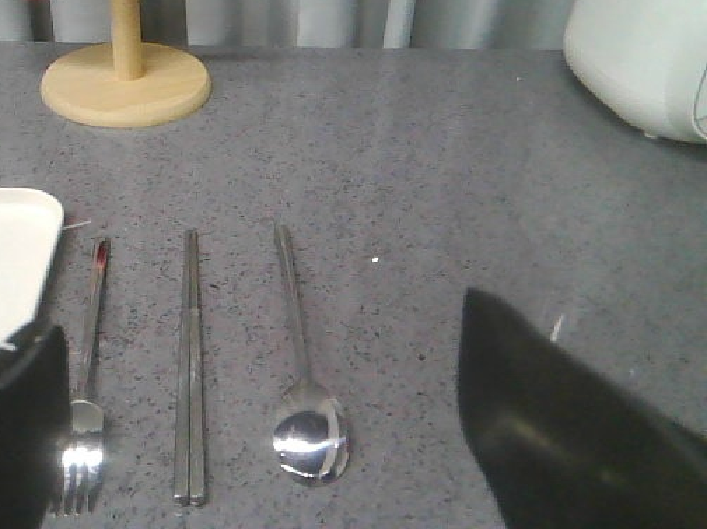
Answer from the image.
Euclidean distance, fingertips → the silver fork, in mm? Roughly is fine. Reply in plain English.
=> The silver fork is located 233 millimeters from the end effector's fingertips.
